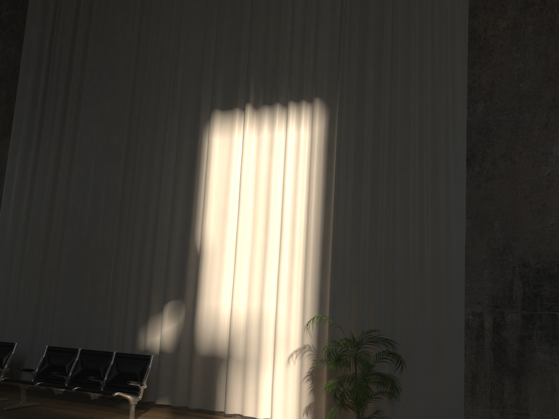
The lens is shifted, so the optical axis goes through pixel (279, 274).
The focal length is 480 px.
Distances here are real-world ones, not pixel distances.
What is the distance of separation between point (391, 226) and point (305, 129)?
6.12 ft

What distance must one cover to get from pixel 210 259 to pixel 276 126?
2095 mm

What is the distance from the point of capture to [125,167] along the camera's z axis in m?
7.65

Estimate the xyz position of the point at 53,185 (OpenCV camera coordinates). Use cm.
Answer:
(-383, -151, 815)

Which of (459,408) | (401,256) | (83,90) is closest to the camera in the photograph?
(459,408)

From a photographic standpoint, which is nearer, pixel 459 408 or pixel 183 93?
pixel 459 408

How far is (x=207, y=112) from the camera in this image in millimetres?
7279

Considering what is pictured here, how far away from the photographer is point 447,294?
5.70 m

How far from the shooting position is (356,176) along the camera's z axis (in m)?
6.29

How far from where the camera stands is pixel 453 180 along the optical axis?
19.2 feet

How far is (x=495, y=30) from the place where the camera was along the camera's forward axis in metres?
6.03

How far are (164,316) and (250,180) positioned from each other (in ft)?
7.64

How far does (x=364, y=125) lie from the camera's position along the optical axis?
6310mm

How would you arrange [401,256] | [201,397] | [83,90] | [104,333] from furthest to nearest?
[83,90] > [104,333] > [201,397] > [401,256]

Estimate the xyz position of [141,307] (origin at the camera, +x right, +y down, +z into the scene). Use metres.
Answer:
(-2.07, 0.51, 7.20)

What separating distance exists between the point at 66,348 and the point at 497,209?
19.6 ft

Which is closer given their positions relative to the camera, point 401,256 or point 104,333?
point 401,256

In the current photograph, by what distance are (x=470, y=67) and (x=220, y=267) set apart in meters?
4.20

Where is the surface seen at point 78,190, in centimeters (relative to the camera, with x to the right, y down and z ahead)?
(-335, -139, 798)

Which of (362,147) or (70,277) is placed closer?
(362,147)

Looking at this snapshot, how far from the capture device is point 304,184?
655 centimetres

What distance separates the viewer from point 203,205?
23.0 ft

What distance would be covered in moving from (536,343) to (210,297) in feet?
13.7
